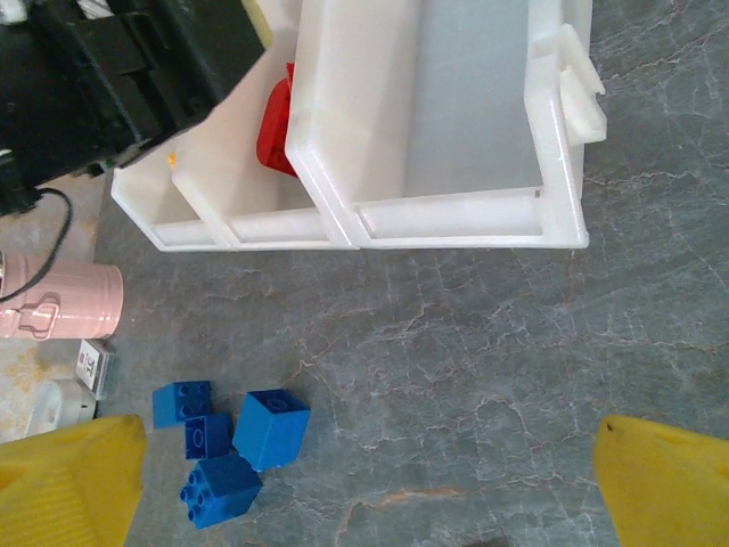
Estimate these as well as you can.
Query: If x were measured rightward from the left edge, which of the blue lego @ (178, 401) and the image centre would have the higher x, the object or the centre?
Result: the centre
Query: Hit the blue lego @ (178, 401) from its right side, as seen in the image: would it move toward the picture's middle?
Result: no
